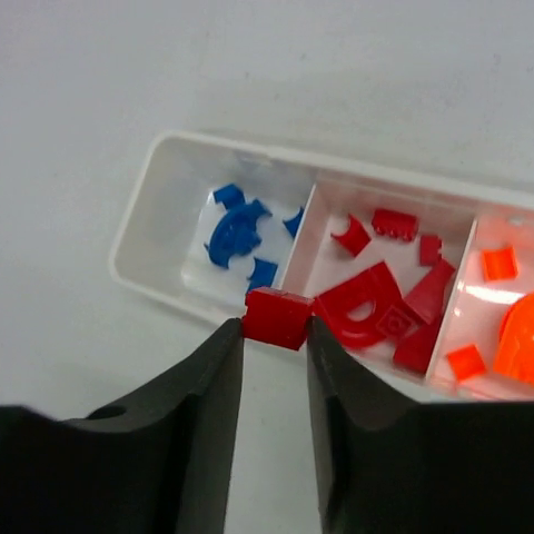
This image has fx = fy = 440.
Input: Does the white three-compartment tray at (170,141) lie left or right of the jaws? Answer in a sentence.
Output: To center on the white three-compartment tray at (170,141), the arm must translate left.
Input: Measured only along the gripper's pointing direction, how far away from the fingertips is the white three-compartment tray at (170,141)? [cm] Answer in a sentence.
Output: Projected onto the approach axis, the distance from the fingertips to the white three-compartment tray at (170,141) comes to 15.1 centimeters.
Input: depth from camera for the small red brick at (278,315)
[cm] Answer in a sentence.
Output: Seen from the camera, the small red brick at (278,315) lies at a depth of 14.3 centimeters.
